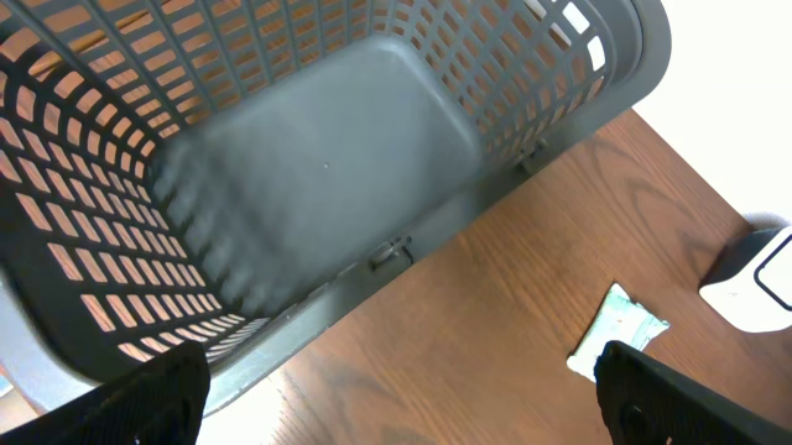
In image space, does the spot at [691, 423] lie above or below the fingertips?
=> below
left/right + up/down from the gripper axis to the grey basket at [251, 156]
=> left 17.9 cm; down 6.9 cm
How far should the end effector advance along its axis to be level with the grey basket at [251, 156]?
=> 40.2 cm
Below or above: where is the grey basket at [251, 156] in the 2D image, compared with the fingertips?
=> above
